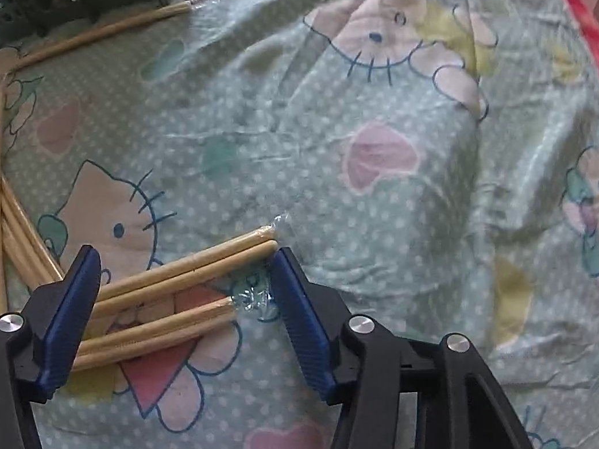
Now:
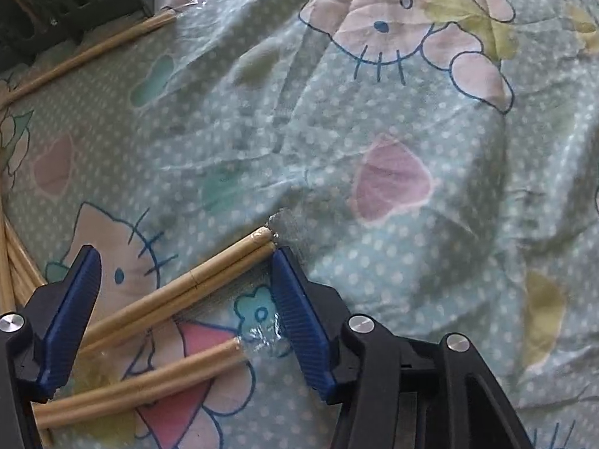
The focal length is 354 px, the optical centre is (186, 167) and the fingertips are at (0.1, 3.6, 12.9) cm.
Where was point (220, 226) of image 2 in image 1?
[220, 190]
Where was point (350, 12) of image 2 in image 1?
[349, 23]
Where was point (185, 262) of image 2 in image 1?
[184, 221]
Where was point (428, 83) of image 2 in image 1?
[413, 86]
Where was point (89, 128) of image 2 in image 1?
[99, 96]
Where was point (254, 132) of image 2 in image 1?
[254, 112]
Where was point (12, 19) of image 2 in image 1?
out of view
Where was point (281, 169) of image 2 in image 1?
[277, 146]
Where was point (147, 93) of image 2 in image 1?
[157, 70]
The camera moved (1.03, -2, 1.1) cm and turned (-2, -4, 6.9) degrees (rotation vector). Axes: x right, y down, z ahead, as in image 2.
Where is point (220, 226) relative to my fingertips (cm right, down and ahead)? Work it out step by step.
Same point in image 1: (220, 190)
Lens distortion: small
With the camera's turn undone = (220, 190) rotated by (2, 4, -6.9) degrees = (247, 172)
Parallax in y = 172 − 226 = -54 px
Pixels from centre = 172 − 167 = 5 px
Depth = (focal length × move down − pixels from centre × move ahead) ÷ parallax = (354 × (-2) − 5 × 1.1) ÷ (-54) = (-708 − 5.5) ÷ (-54) = -713.5 ÷ (-54) = 13.2 cm
Right of the camera = (x − centre x) × depth ÷ focal length = (220 − 186) × 13.2 ÷ 354 = 1.3 cm
Down from the camera = (y − centre y) × depth ÷ focal length = (226 − 167) × 13.2 ÷ 354 = 2.2 cm
From the fingertips = (right, down, depth) − fingertips = (1.3, 2.2, 13.2) − (0.1, 3.6, 12.9) = (1.2, -1.4, 0.3) cm
Between the fingers? maybe
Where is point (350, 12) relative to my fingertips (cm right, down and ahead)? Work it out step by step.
Same point in image 1: (349, 23)
Lens distortion: too large to triangulate
Depth by eye ≈ 14.0 cm
Right of the camera ≈ 7.6 cm
Down from the camera ≈ -7.2 cm
From the fingertips = (right, down, depth) − fingertips = (7.6, -7.2, 14.0) − (0.1, 3.6, 12.9) = (7.5, -10.8, 1.1) cm
Between the fingers? no
